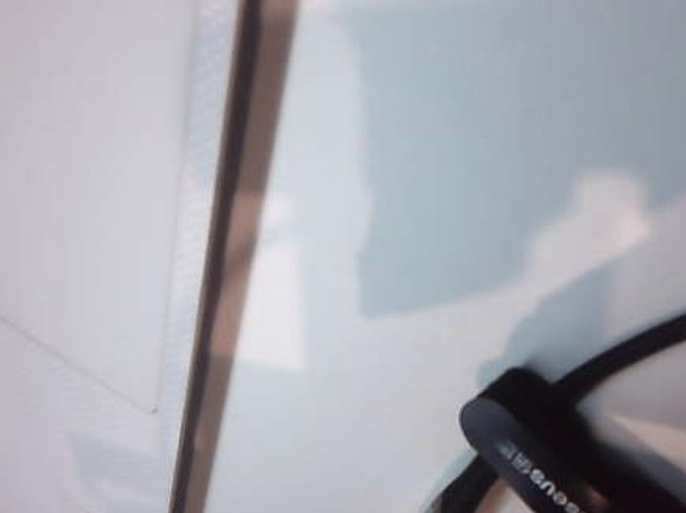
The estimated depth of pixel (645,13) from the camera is 9 centimetres.
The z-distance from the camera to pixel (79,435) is 19 centimetres.
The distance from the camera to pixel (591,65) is 9 centimetres.
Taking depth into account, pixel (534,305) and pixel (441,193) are 2 centimetres apart.
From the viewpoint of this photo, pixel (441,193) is 11 centimetres away.
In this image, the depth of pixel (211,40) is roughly 12 centimetres.
